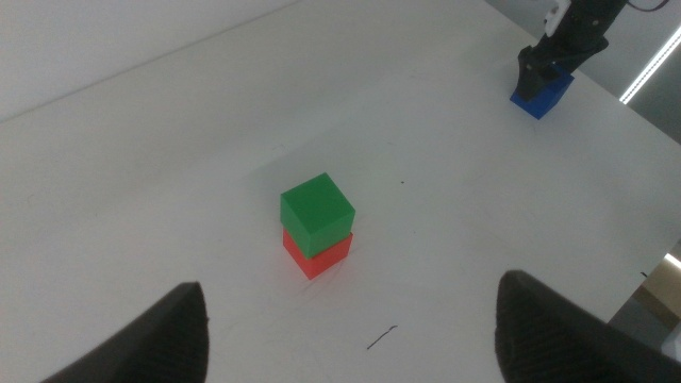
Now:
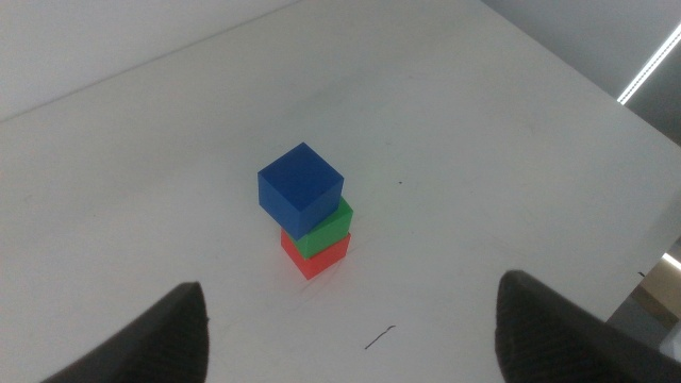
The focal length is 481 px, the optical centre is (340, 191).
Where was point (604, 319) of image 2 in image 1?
[606, 320]
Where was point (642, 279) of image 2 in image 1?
[644, 279]
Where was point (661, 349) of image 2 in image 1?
[663, 349]
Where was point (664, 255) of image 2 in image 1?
[666, 256]
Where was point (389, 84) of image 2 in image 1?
[391, 84]
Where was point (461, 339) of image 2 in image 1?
[463, 339]
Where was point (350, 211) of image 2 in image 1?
[352, 211]
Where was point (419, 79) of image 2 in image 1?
[421, 79]
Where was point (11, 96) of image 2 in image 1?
[13, 95]
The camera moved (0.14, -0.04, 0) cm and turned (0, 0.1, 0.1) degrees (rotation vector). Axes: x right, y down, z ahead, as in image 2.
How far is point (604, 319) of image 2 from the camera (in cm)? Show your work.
In image 1: (606, 320)
Lens distortion: small
Without the rotation = (606, 320) rotated by (0, -0.1, -0.1) degrees = (605, 319)
Disparity in x = 605 − 604 = 1 px, too small to triangulate
Depth by eye ≈ 50.8 cm
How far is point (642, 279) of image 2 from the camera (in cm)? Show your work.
In image 1: (644, 279)
Lens distortion: small
Without the rotation = (644, 279) rotated by (0, -0.1, -0.1) degrees = (643, 278)
Disparity in x = 643 − 642 = 1 px, too small to triangulate
Depth by eye ≈ 54.1 cm
